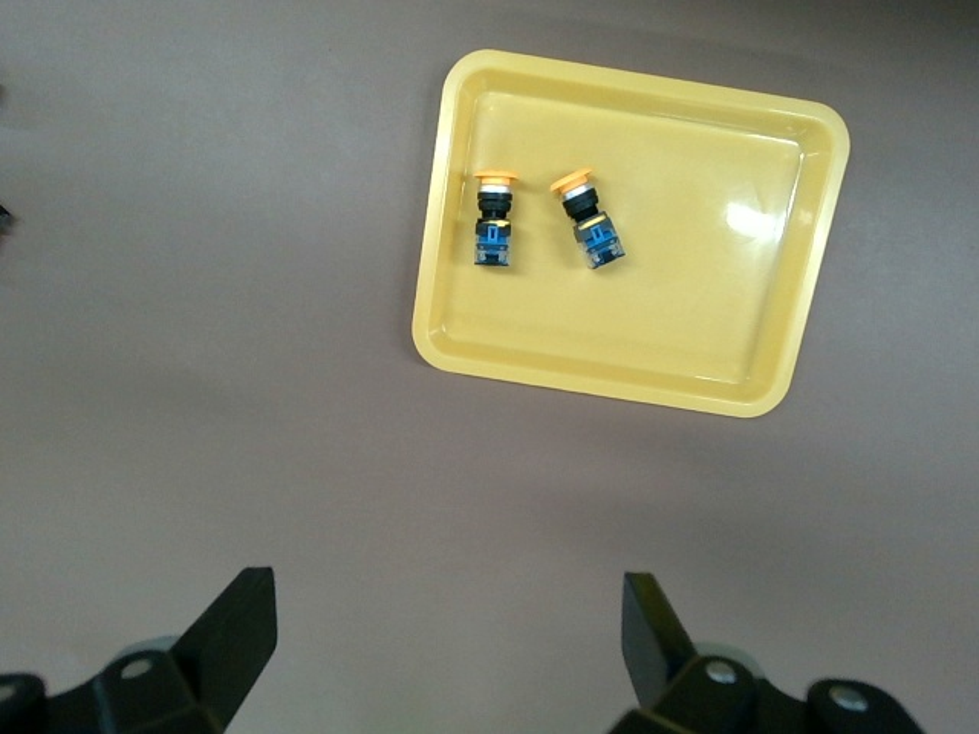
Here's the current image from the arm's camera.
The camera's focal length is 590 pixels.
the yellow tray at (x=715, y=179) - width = 33 cm
